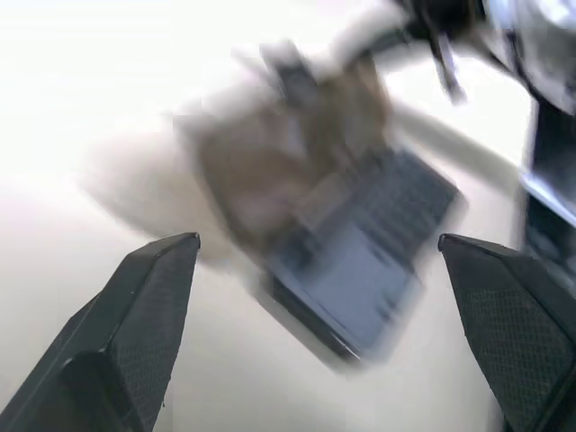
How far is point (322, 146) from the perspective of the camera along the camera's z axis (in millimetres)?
286

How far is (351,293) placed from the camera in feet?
0.699

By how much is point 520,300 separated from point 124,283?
0.076 meters

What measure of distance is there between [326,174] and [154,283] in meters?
0.211

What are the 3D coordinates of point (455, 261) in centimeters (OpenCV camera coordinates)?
(4.5, 1.2, 9.5)

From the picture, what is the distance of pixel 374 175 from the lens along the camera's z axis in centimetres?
28.8

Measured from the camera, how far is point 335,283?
0.213m

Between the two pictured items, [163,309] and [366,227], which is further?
[366,227]

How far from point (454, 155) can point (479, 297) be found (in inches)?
13.53

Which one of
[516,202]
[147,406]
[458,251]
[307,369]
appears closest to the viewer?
[147,406]

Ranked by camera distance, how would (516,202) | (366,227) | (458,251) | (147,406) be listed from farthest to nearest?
(516,202), (366,227), (458,251), (147,406)

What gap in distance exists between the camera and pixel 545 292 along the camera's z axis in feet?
0.213

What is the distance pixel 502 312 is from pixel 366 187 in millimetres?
207

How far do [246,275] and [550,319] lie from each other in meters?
0.165

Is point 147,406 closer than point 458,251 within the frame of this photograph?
Yes

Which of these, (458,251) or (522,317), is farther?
(458,251)

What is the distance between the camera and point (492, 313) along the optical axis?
0.077 m

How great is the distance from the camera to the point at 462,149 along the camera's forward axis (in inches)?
15.77

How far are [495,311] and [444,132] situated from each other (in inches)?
14.88

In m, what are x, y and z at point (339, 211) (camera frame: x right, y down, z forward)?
(0.036, -0.005, 0.251)

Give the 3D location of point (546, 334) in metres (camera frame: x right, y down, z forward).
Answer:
(0.045, 0.020, 0.061)

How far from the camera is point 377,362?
20.4 cm

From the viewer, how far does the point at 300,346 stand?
7.62 inches
